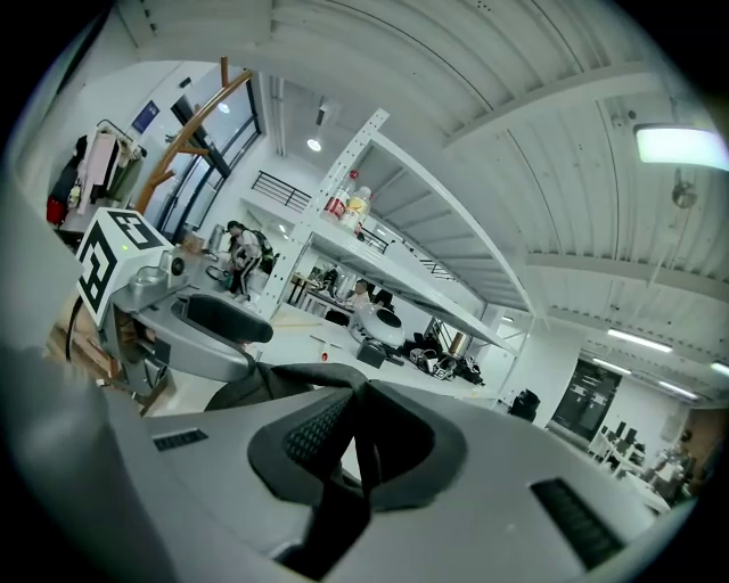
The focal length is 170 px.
What distance is pixel (491, 194) from the camera at? Answer in metres. Roughly is fine.
roughly 1.5 m
What is the distance between the camera and pixel (463, 161)? Answer in metres. Roughly is fine.
roughly 1.3 m
Pixel (449, 177) vs pixel (303, 187): is the first one nearer the camera? Write 1 for yes and 0 for no.
1
Between pixel (449, 371) and pixel (391, 396), which is nearer the lens?
pixel (391, 396)
Please tell me the depth of pixel (429, 386) as seen from the camera. Answer in metres. Roughly is fine.
roughly 0.8 m
